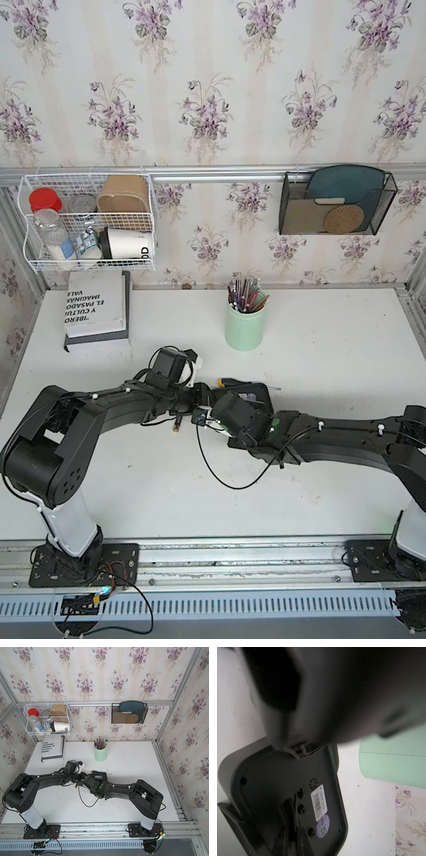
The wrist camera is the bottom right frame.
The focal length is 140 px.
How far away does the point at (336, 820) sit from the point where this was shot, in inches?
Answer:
The distance between the lens and the point at (336, 820) is 6.6 in.
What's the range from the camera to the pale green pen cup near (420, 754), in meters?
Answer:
Measured from the camera, the pale green pen cup near (420, 754) is 0.237 m away.
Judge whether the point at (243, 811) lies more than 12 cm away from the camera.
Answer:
No.
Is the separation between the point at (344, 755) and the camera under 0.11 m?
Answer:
No.
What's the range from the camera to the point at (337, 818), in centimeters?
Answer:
In this image, the depth of the point at (337, 818) is roughly 16.8 cm.
